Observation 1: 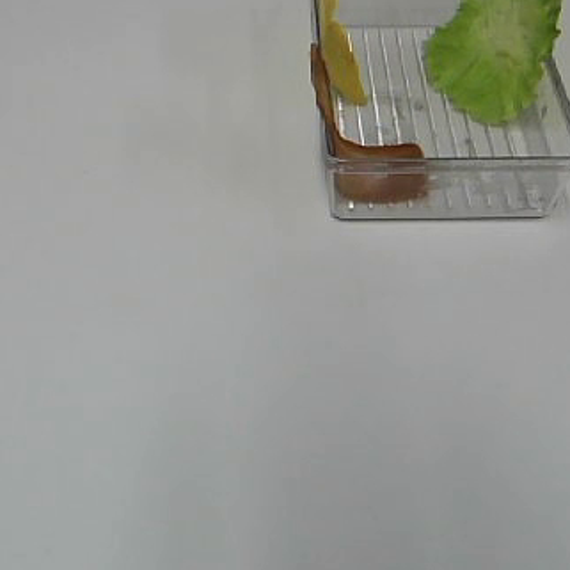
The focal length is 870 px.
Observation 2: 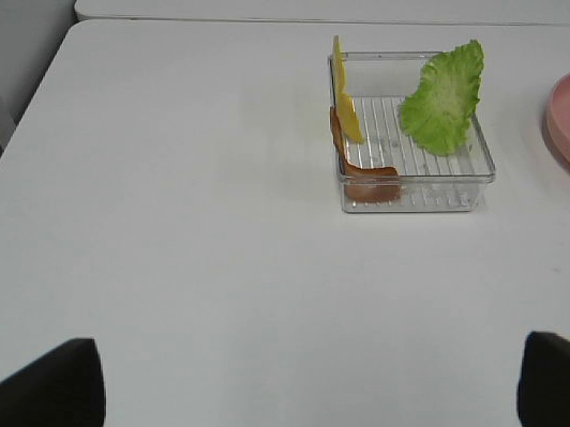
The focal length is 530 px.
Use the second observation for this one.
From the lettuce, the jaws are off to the left as seen in the photo.
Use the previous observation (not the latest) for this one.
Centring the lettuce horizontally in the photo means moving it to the left.
